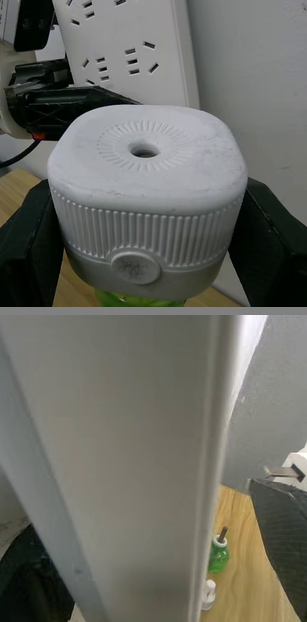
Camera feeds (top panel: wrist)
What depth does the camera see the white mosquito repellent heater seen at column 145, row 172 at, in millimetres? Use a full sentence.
Relative to the camera, the white mosquito repellent heater seen at column 145, row 172 sits at a depth of 66 mm.
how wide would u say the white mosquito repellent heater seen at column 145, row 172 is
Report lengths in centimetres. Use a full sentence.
For the white mosquito repellent heater seen at column 145, row 172, the width is 5.1 cm.
